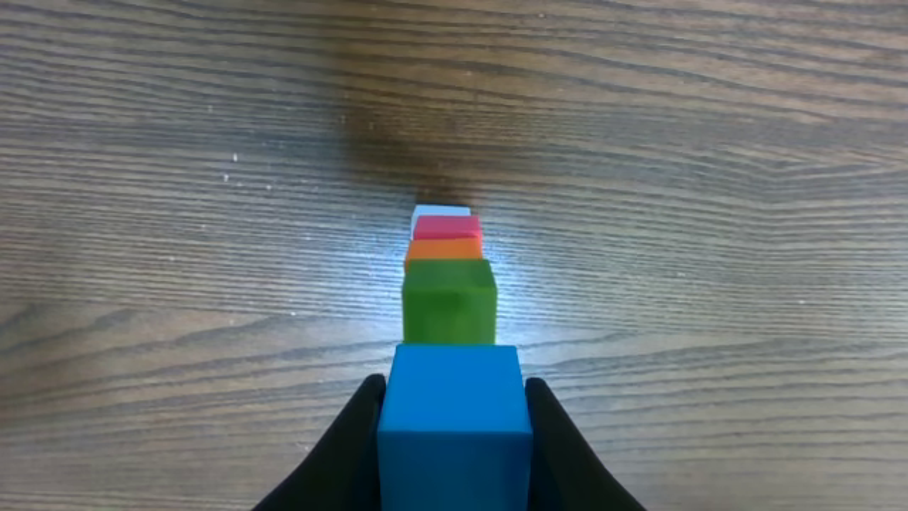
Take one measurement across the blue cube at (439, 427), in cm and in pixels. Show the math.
Real size ≈ 2.4 cm
Edges: (378, 427), (529, 427)
Size in pixels = 529 - 378 = 151 px
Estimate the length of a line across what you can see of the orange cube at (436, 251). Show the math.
Real size ≈ 2.7 cm
Edges: (407, 255), (482, 245)
Size in pixels = sqrt((482 - 407)^2 + (255 - 245)^2) = 76 px
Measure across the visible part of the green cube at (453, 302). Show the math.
Real size ≈ 2.6 cm
Edges: (403, 302), (495, 302)
Size in pixels = 495 - 403 = 92 px
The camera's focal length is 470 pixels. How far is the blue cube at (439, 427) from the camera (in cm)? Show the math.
Distance from the camera = focal length * real size / size in pixels = 470 * 2.4 / 151 = 7.5 cm
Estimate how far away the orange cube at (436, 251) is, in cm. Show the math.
Distance from the camera = focal length * real size / size in pixels = 470 * 2.7 / 76 = 16.7 cm
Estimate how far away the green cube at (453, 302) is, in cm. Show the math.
Distance from the camera = focal length * real size / size in pixels = 470 * 2.6 / 92 = 13.3 cm
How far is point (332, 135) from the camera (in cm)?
21.3
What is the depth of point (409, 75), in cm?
20.6
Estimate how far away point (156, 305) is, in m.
0.237
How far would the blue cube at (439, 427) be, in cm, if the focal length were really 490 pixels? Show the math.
Distance from the camera = focal length * real size / size in pixels = 490 * 2.4 / 151 = 7.8 cm
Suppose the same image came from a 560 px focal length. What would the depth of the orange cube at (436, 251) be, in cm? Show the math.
Distance from the camera = focal length * real size / size in pixels = 560 * 2.7 / 76 = 19.9 cm
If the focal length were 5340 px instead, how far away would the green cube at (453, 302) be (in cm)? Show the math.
Distance from the camera = focal length * real size / size in pixels = 5340 * 2.6 / 92 = 150.9 cm
